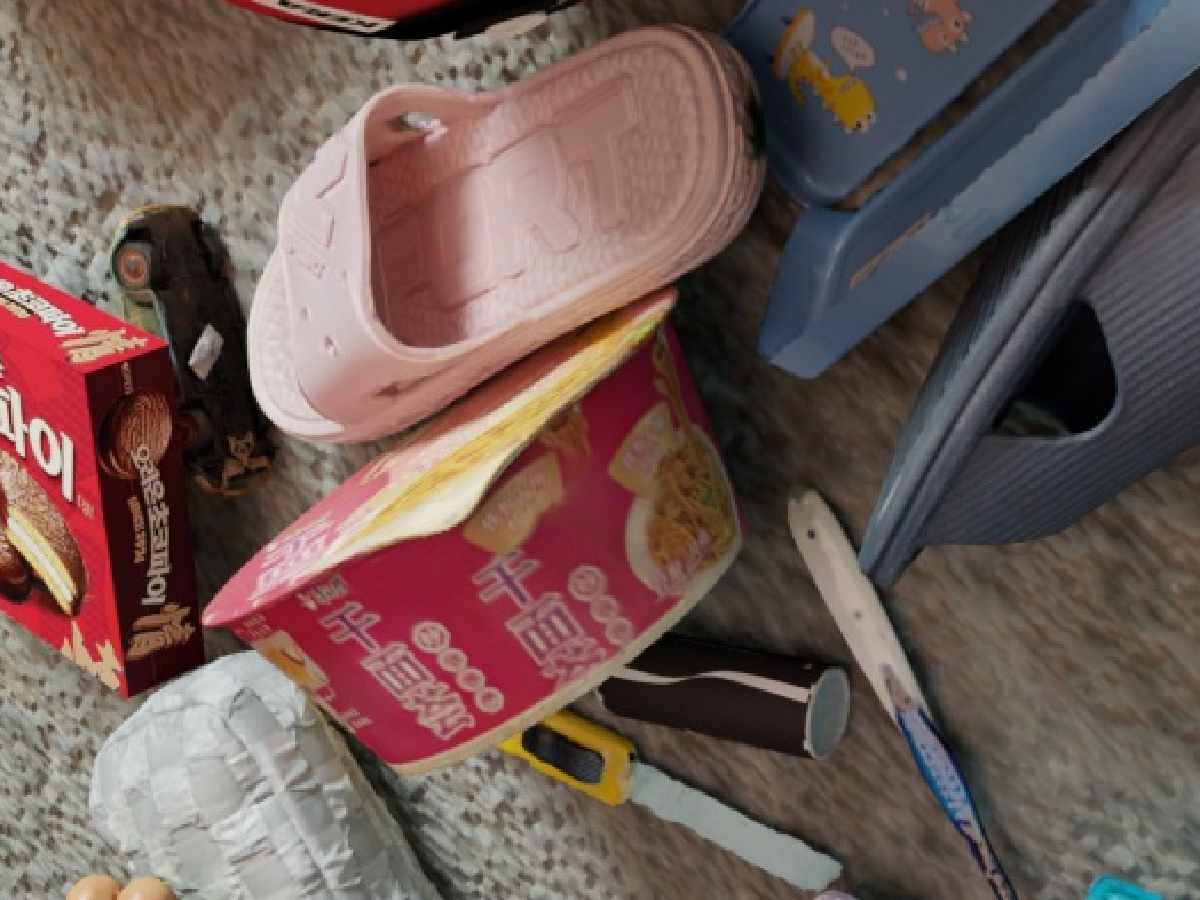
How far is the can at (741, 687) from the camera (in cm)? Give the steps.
Edges: (612, 674), (847, 728)
Actual size across the line of sight: about 8.0 cm
Size in the image = sqrt((847 - 612)^2 + (728 - 674)^2) = 241 px
Focal length: about 2100 px
Distance = focal length * actual size / size in the image = 2100 * 8.0 / 241 = 69.7 cm
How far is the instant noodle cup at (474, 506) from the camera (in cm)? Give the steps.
Edges: (204, 623), (673, 304)
Actual size across the line of sight: about 17.7 cm
Size in the image = sqrt((673 - 204)^2 + (623 - 304)^2) = 567 px
Distance = focal length * actual size / size in the image = 2100 * 17.7 / 567 = 65.6 cm
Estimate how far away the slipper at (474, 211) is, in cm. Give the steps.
Edges: (246, 341), (747, 65)
Actual size across the line of sight: about 18.3 cm
Size in the image = sqrt((747 - 246)^2 + (341 - 65)^2) = 572 px
Distance = focal length * actual size / size in the image = 2100 * 18.3 / 572 = 67.2 cm
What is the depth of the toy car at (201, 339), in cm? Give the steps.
Edges: (148, 205), (247, 492)
Actual size across the line of sight: about 11.4 cm
Size in the image = sqrt((247 - 148)^2 + (492 - 205)^2) = 304 px
Distance = focal length * actual size / size in the image = 2100 * 11.4 / 304 = 78.8 cm
